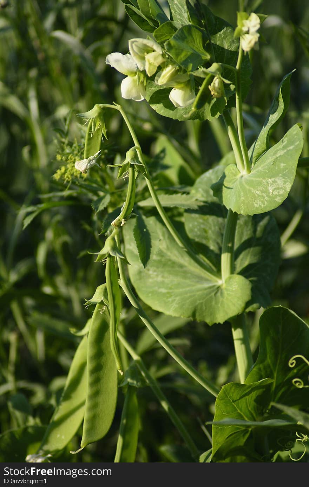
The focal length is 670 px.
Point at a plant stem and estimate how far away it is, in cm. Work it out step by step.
Position in the image: (158, 202)
Edges: (112, 106), (212, 280)
Apparent size = √((212 − 112)² + (280 − 106)²) = 201 px
Actual size ≈ 9.8 cm
Distance from the camera = focal length × actual size ÷ apparent size = 670 × 9.8 ÷ 201 = 32.7 cm
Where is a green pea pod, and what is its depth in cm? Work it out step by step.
Position in the image: (99, 379)
Edges: (96, 440), (102, 303)
Apparent size = √((102 − 96)² + (440 − 303)²) = 137 px
Actual size ≈ 6.6 cm
Distance from the camera = focal length × actual size ÷ apparent size = 670 × 6.6 ÷ 137 = 32.3 cm
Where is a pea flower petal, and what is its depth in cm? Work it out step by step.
Position in the image: (122, 63)
Edges: (106, 56), (136, 70)
Apparent size = √((136 − 106)² + (70 − 56)²) = 33 px
Actual size ≈ 1.5 cm
Distance from the camera = focal length × actual size ÷ apparent size = 670 × 1.5 ÷ 33 = 30.5 cm
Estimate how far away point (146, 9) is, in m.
0.304
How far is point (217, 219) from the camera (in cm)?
37.0
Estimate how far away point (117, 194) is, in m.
0.380
